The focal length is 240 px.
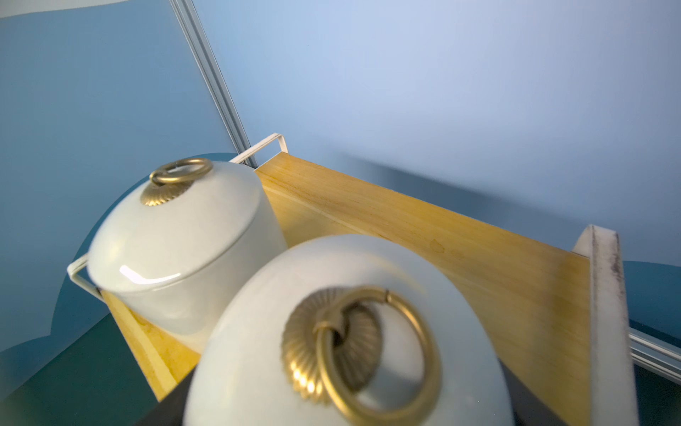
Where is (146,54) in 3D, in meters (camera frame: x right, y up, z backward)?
(-0.381, 0.278, -0.471)

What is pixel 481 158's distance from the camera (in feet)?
1.148

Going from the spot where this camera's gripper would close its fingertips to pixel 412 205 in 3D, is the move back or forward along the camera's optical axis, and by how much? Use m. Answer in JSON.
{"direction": "forward", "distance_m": 0.095}

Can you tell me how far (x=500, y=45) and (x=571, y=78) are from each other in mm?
76

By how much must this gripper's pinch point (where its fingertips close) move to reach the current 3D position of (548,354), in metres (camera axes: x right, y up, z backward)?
(0.094, -0.012, -0.013)

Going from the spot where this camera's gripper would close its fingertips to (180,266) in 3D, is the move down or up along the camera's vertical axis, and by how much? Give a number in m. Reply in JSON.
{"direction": "up", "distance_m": 0.031}

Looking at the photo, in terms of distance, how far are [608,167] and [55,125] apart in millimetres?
814

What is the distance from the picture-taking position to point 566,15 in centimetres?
21.9

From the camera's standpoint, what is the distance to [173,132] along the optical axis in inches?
21.99

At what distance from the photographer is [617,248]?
128mm

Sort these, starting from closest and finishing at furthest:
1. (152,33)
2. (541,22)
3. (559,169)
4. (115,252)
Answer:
(115,252), (541,22), (559,169), (152,33)

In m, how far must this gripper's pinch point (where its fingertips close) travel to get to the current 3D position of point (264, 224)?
0.057

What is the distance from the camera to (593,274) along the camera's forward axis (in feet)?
0.401

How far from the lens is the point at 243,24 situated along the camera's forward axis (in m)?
0.435

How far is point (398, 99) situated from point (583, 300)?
0.315m

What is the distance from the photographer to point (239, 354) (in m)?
0.058

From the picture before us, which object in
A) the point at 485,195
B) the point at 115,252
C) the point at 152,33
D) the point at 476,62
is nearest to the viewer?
the point at 115,252

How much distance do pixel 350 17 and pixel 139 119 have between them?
1.548ft

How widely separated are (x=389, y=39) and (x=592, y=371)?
0.350 meters

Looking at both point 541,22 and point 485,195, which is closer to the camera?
point 541,22

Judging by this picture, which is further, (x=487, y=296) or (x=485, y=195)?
(x=485, y=195)

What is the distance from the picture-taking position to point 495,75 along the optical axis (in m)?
0.278

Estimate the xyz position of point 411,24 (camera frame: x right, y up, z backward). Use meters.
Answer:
(0.089, 0.207, -0.293)

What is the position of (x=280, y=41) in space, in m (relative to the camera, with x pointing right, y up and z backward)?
(-0.102, 0.266, -0.416)

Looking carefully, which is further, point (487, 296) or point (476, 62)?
point (476, 62)

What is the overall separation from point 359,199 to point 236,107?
564 mm

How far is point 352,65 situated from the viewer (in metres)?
0.371
